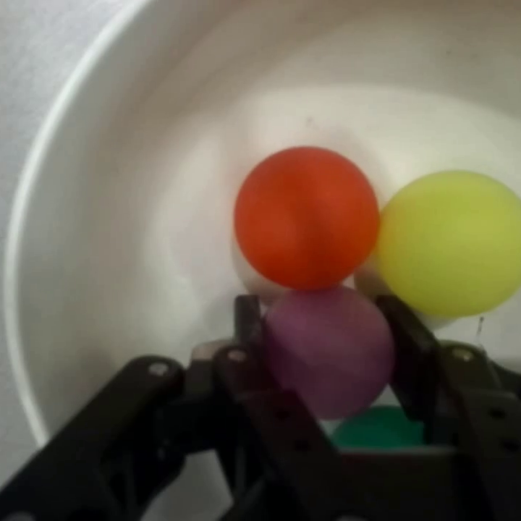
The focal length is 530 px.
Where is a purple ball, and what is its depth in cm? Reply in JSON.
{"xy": [331, 354], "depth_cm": 13.7}
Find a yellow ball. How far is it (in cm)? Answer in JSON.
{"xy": [457, 243], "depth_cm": 13.3}
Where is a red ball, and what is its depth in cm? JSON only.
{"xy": [306, 218], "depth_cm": 13.8}
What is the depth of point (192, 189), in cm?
16.3
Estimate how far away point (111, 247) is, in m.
0.148
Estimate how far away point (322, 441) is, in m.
0.091
